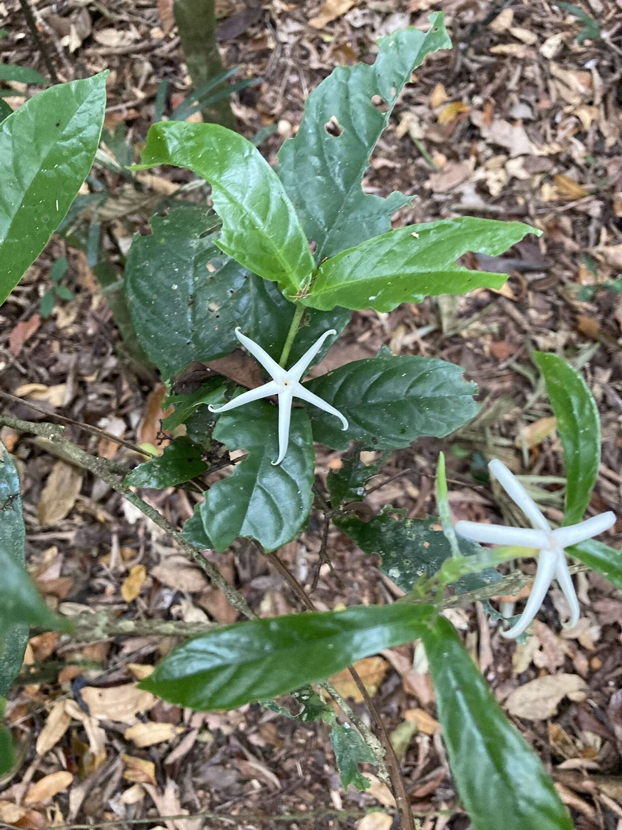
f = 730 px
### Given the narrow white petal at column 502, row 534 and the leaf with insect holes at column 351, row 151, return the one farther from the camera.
The leaf with insect holes

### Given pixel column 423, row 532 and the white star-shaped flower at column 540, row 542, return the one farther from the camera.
Pixel column 423, row 532

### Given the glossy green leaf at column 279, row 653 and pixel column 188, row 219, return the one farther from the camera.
Pixel column 188, row 219

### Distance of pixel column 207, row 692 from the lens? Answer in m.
0.268 metres

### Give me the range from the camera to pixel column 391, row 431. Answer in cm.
36.4 centimetres

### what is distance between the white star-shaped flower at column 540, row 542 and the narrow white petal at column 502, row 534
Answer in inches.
0.7 inches

